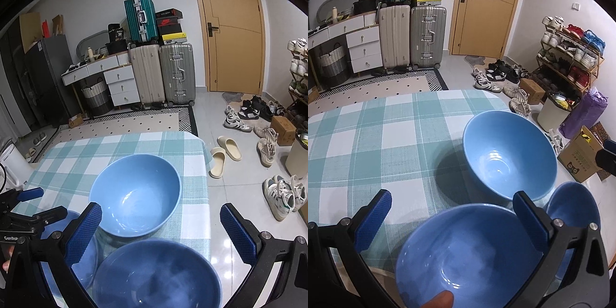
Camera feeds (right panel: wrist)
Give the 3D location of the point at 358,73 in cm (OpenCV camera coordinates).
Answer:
(-114.5, -89.2, 112.1)

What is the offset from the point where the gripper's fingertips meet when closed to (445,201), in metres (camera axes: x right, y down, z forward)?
(-0.017, 0.051, 0.102)

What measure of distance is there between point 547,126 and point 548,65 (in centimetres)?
68.9

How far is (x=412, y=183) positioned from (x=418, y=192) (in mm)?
18

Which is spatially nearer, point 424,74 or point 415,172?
point 415,172

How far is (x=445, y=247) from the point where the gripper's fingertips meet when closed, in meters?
0.104

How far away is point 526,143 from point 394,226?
280mm

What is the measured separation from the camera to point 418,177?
0.249m

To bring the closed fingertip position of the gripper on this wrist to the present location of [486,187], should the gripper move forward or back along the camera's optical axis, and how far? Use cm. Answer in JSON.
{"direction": "forward", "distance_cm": 3.9}

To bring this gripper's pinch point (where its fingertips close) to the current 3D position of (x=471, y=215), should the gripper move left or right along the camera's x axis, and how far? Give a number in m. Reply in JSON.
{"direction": "right", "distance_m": 0.021}

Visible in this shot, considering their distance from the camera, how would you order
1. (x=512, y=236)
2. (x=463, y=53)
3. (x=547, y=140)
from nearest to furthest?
(x=512, y=236) → (x=547, y=140) → (x=463, y=53)

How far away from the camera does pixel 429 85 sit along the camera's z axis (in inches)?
46.03

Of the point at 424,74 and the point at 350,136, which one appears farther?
the point at 424,74

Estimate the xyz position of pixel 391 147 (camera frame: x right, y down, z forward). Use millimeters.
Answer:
(-144, -13, 271)

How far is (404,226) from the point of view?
0.644 feet

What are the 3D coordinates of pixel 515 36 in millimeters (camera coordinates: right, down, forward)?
(890, -1823, 1609)

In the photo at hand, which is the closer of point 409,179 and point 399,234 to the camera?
point 399,234

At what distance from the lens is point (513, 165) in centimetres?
29.0

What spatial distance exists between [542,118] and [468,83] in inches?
30.11

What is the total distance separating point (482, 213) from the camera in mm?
157

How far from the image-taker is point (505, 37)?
5.458 ft

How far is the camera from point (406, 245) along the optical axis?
11.6 centimetres

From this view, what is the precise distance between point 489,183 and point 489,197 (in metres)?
0.027

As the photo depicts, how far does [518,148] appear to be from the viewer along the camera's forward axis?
0.926 feet

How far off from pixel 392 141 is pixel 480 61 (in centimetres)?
201.1

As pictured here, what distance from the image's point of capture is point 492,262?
0.575ft

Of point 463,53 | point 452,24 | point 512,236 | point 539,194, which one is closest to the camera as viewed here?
point 512,236
